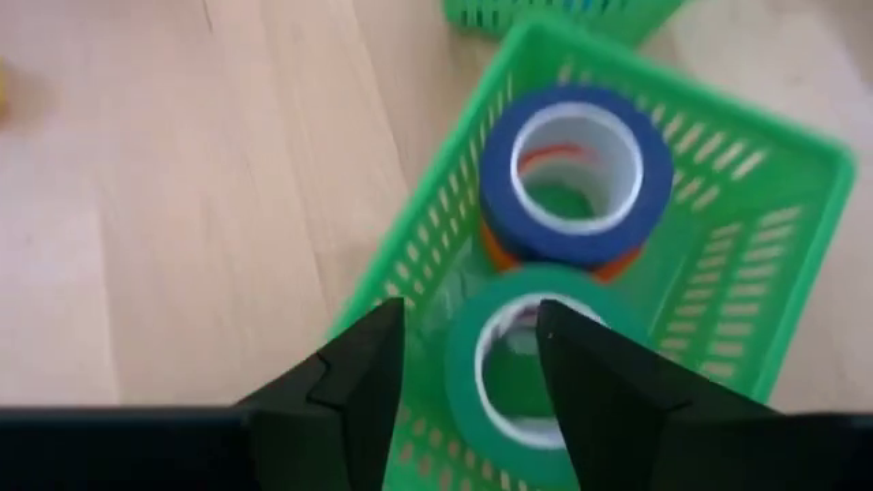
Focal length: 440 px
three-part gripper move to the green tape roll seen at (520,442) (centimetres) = 1 right, then 4 down, then 0 forward
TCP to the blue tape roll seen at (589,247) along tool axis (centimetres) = 3
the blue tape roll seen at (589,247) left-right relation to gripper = right
